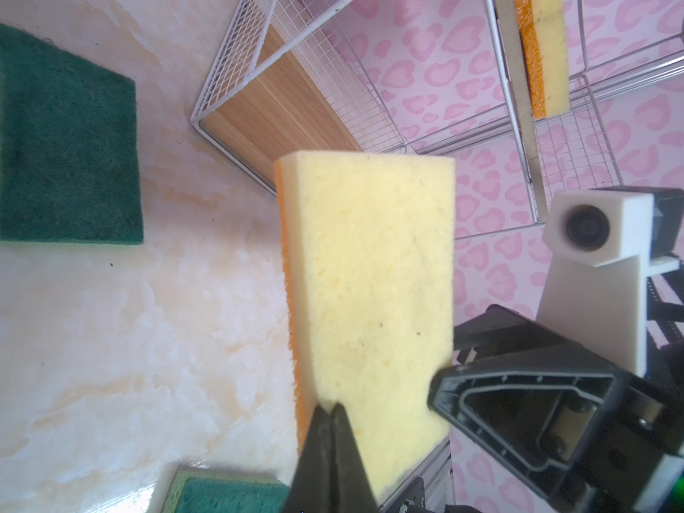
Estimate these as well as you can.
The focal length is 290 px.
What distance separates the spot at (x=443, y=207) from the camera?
Approximately 4.7 inches.
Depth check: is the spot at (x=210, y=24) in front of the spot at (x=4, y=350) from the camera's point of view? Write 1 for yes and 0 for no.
0
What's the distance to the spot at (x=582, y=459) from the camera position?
Depth: 5.5 inches.
